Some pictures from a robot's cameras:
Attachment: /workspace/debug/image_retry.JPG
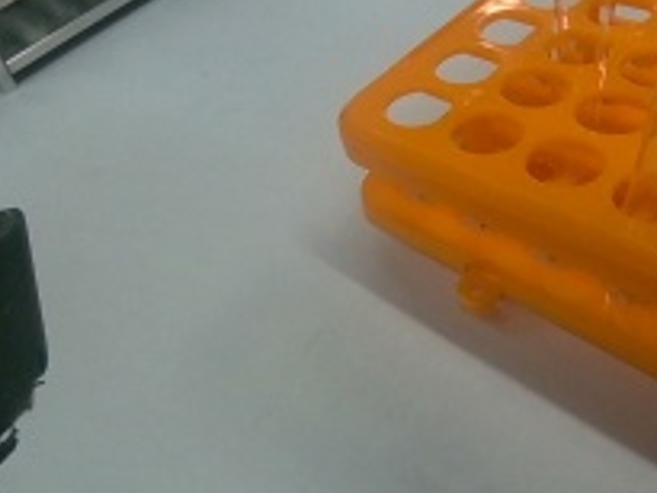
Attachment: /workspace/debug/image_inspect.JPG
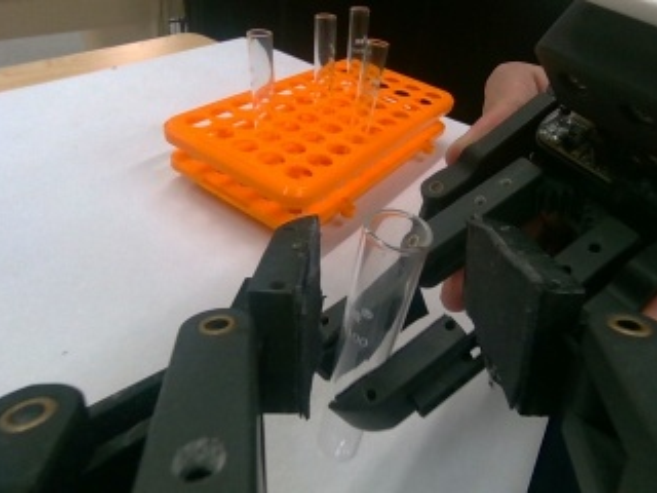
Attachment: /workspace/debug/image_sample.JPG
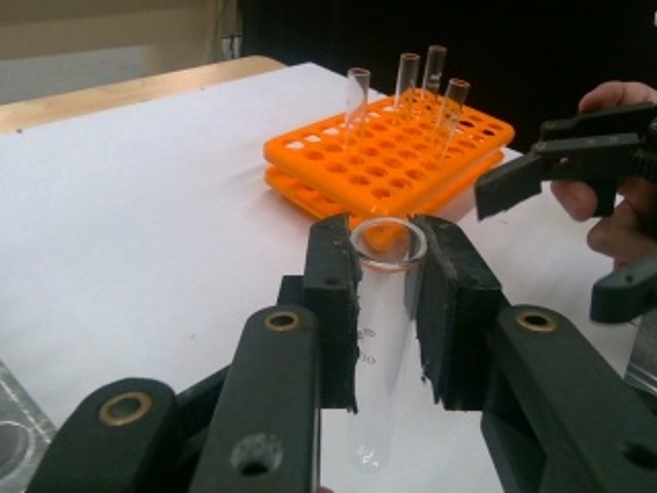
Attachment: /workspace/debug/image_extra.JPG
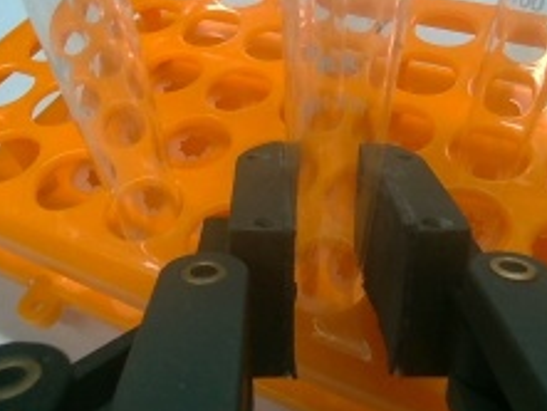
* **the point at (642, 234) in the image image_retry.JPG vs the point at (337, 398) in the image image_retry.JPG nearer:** point at (642, 234) in the image image_retry.JPG
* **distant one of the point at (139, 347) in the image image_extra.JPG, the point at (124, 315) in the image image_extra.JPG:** point at (124, 315) in the image image_extra.JPG
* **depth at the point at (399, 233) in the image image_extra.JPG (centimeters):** 7.7
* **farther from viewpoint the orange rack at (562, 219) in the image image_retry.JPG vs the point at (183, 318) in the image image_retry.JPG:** point at (183, 318) in the image image_retry.JPG
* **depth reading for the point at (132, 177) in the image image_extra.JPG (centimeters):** 10.9
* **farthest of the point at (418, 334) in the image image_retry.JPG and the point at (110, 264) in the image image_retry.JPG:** point at (110, 264) in the image image_retry.JPG
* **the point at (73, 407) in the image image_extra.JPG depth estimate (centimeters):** 6.2
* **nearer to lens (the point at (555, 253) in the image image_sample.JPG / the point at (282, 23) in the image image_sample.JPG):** point at (555, 253) in the image image_sample.JPG
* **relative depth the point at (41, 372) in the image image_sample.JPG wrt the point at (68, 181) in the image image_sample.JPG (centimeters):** -12.5
